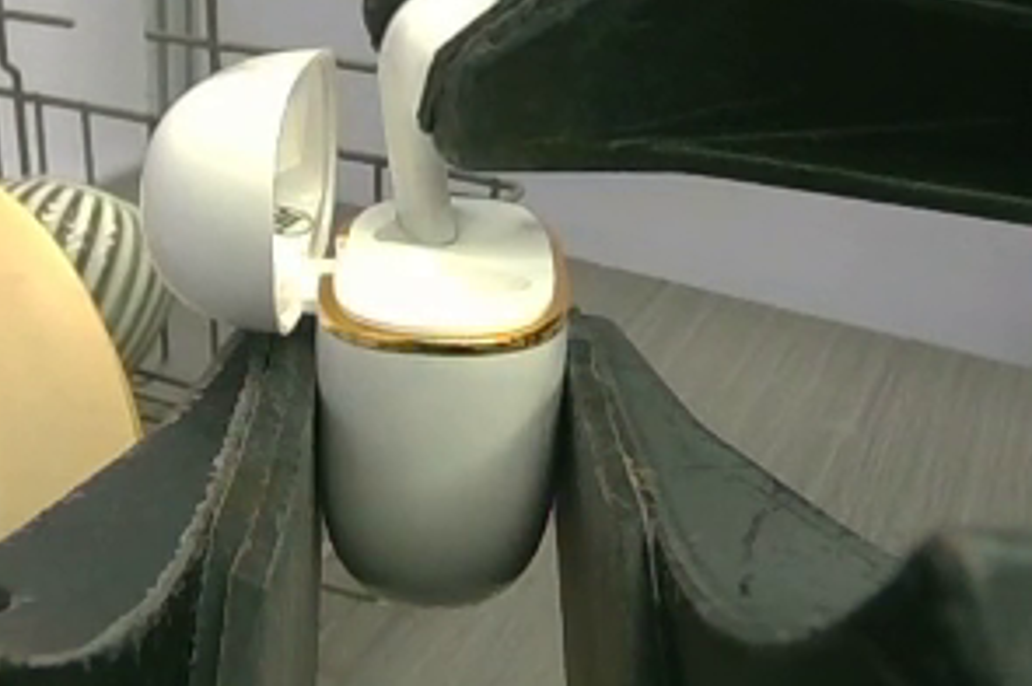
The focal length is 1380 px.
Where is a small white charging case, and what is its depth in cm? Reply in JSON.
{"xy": [442, 341], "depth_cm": 11.3}
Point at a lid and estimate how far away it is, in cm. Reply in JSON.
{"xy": [239, 173], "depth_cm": 11.7}
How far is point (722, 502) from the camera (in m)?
0.091
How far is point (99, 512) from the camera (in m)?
0.089
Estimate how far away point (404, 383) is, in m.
0.113
